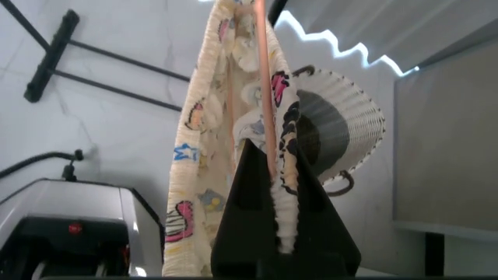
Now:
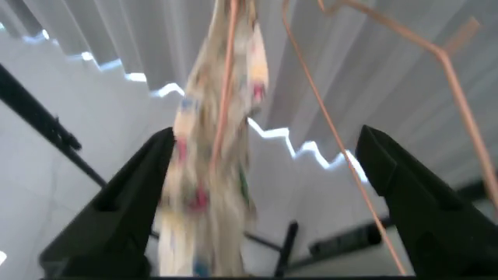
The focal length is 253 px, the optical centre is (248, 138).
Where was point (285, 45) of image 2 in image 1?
out of view
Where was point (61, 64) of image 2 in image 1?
out of view
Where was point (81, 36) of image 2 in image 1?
out of view
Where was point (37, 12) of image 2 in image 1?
out of view
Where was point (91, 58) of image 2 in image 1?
out of view
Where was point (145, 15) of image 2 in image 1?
out of view
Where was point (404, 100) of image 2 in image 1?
out of view
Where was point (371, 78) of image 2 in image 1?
out of view
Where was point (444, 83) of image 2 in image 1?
out of view
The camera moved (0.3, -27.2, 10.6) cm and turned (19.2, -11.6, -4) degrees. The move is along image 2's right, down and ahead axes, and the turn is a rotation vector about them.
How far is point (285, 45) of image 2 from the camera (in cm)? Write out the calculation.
Same point in image 1: out of view, so can't triangulate
Depth ≈ 86.2 cm
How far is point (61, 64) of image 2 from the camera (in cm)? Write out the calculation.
Same point in image 1: out of view, so can't triangulate
Depth ≈ 135.0 cm
